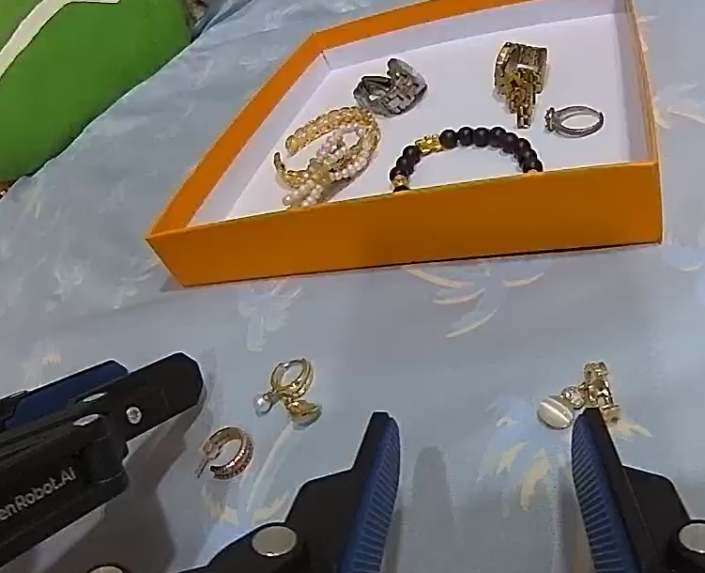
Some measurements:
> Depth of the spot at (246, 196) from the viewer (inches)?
11.8 inches, roughly.
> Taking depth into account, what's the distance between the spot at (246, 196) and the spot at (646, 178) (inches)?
Roughly 8.1 inches in a straight line.
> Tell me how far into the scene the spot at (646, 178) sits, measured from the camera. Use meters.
Roughly 0.148 meters.
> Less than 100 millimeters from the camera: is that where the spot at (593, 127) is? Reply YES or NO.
NO.
